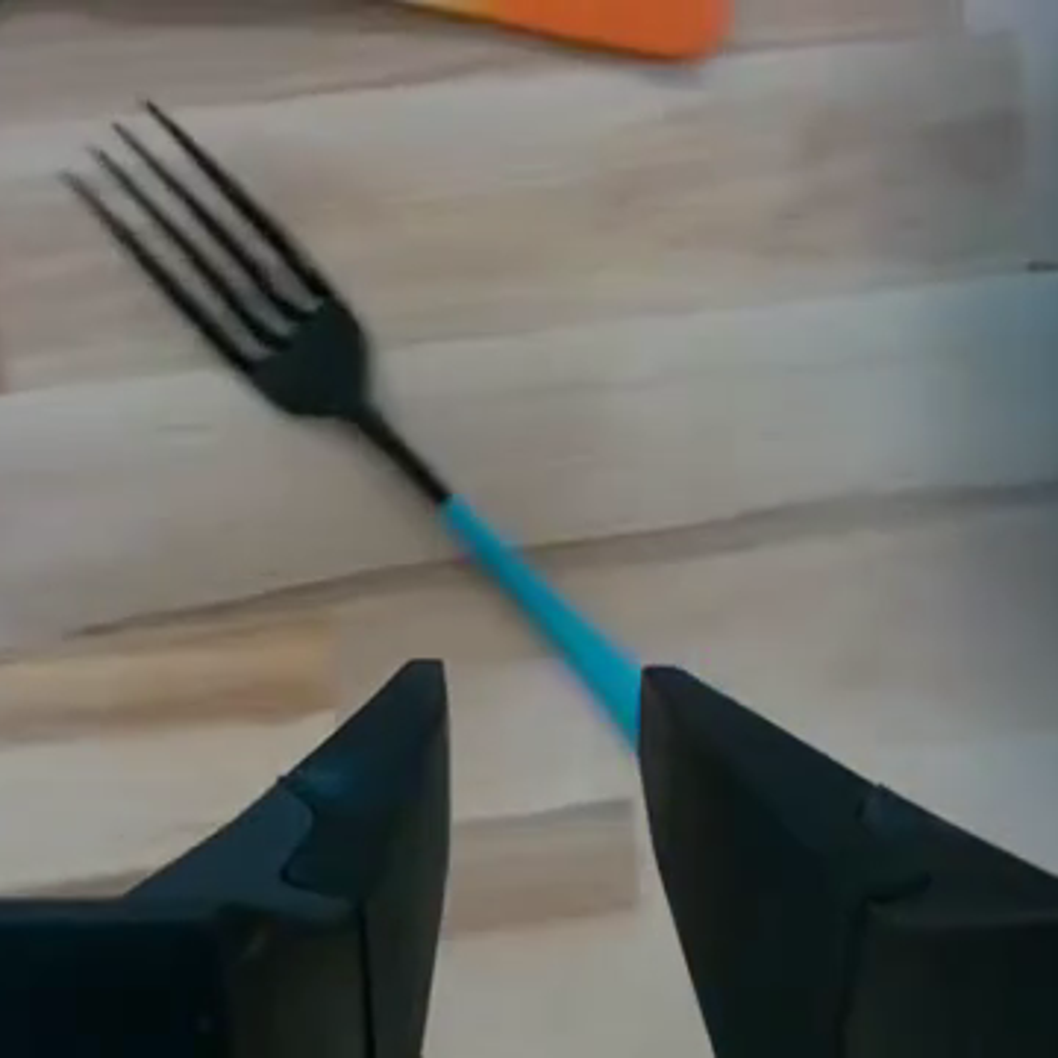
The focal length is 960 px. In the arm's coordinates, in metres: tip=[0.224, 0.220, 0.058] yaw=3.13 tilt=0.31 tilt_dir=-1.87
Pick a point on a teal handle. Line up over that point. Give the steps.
Teal handle: at (606, 665)
Going straight down, the gripper lands at: (486, 624)
Offset right in the image ≈ 0.022 m
Offset up in the image ≈ -0.008 m
Image right, in the arm's axes = (cos(yaw), sin(yaw)) = (cos(3.13), sin(3.13)) = (-1.000, 0.012)
Image up, in the arm's axes = (-sin(yaw), cos(yaw)) = (-0.012, -1.000)
Move = offset right × image right + offset up × image up = 0.022 × (-1.000, 0.012) + (-0.008) × (-0.012, -1.000) = (-0.022, 0.008) m
Target = tip + move = (0.224, 0.220) + (-0.022, 0.008) = (0.202, 0.228) m
Length of the move = √((-0.022)² + 0.008²) = 0.023 m
Lined up before the move (within 0.02 m)? 0.023 ≥ 0.02, so no
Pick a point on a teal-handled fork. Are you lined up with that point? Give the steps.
Teal-handled fork: at (239, 280)
Going straight down, the gripper lands at: (486, 624)
Offset right in the image ≈ -0.043 m
Offset up in the image ≈ 0.061 m
Image right, in the arm's axes = (cos(yaw), sin(yaw)) = (cos(3.13), sin(3.13)) = (-1.000, 0.012)
Image up, in the arm's axes = (-sin(yaw), cos(yaw)) = (-0.012, -1.000)
Move = offset right × image right + offset up × image up = -0.043 × (-1.000, 0.012) + 0.061 × (-0.012, -1.000) = (0.042, -0.062) m
Target = tip + move = (0.224, 0.220) + (0.042, -0.062) = (0.266, 0.158) m
Length of the move = √(0.042² + (-0.062)²) = 0.075 m
Lined up (within 0.02 m)? 0.075 ≥ 0.02, so no
